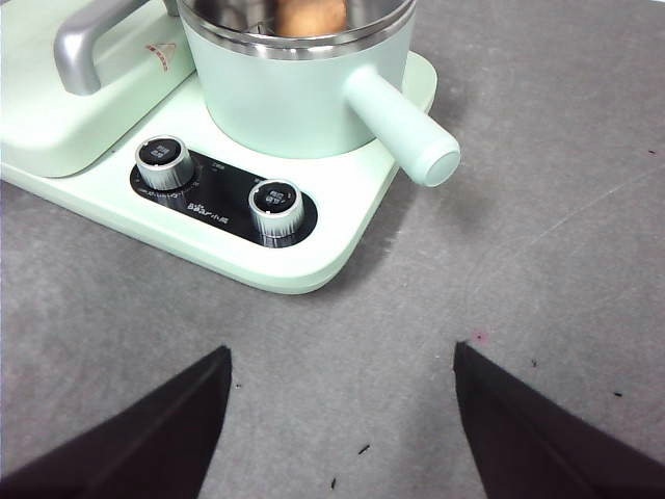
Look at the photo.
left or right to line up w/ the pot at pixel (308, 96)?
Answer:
left
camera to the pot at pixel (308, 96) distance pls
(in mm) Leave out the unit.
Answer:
292
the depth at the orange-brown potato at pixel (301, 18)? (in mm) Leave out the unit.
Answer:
306
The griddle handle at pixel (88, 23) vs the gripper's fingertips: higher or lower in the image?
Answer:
higher
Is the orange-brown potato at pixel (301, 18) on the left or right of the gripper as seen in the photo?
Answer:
left
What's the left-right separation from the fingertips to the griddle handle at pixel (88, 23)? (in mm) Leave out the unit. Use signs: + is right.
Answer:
-164
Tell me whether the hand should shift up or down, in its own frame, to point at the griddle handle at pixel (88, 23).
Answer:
up
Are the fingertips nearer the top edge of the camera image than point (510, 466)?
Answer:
yes
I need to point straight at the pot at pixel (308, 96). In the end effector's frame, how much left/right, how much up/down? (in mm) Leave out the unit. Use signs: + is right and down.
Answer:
[-21, -55]
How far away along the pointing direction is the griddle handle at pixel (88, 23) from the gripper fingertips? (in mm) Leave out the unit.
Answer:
232
